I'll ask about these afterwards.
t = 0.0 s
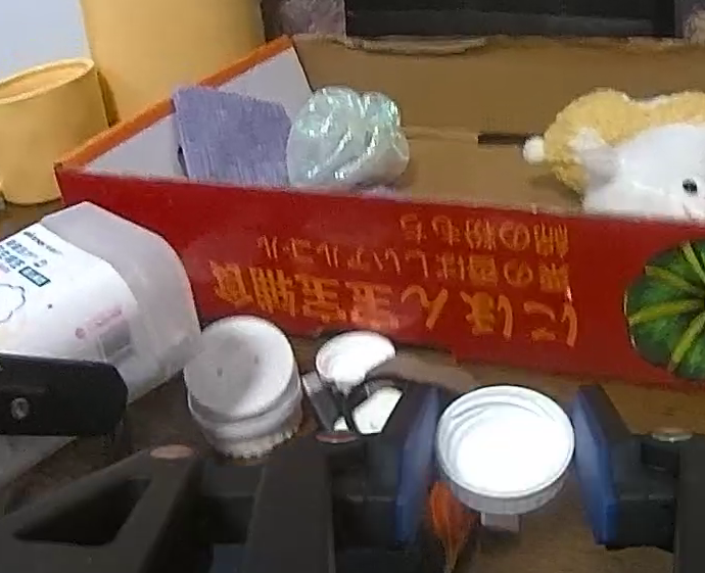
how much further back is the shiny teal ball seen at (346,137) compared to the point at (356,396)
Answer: The camera's distance to the shiny teal ball seen at (346,137) is greater than its distance to the point at (356,396) by 15 cm.
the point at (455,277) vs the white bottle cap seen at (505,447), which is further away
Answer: Of the pair the point at (455,277) and the white bottle cap seen at (505,447), the one farther out is the point at (455,277).
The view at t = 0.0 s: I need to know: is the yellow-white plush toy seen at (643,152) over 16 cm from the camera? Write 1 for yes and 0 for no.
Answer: 1
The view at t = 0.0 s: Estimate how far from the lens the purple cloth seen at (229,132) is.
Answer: Looking through the camera, the purple cloth seen at (229,132) is about 43 cm away.
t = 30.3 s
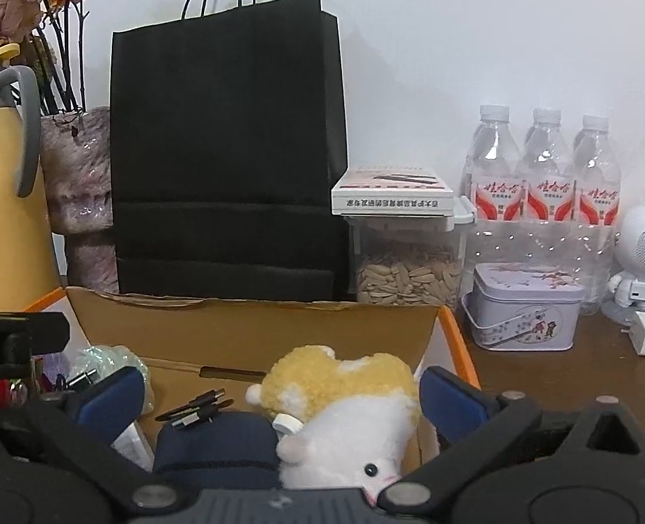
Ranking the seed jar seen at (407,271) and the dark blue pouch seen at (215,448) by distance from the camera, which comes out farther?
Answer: Between the dark blue pouch seen at (215,448) and the seed jar seen at (407,271), the one that lies farther from the camera is the seed jar.
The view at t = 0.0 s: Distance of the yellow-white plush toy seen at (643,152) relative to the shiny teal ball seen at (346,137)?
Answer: The distance separating the shiny teal ball seen at (346,137) and the yellow-white plush toy seen at (643,152) is roughly 16 cm.
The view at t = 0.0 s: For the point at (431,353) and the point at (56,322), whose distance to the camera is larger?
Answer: Of the point at (431,353) and the point at (56,322), the more distant from the viewpoint is the point at (431,353).
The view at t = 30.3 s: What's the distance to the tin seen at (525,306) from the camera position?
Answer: The estimated depth of the tin seen at (525,306) from the camera is 36 cm.
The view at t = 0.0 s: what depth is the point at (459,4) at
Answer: Measured from the camera, the point at (459,4) is 56 cm away.
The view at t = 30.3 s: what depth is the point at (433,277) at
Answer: Seen from the camera, the point at (433,277) lies at a depth of 39 cm.
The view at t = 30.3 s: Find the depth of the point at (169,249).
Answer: The range from the camera to the point at (169,249) is 45 cm.
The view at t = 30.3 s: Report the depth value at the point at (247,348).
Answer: The camera sees the point at (247,348) at a depth of 34 cm.
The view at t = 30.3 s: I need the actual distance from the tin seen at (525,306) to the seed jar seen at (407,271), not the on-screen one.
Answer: Measured in 3D, the distance from the tin seen at (525,306) to the seed jar seen at (407,271) is 12 cm.
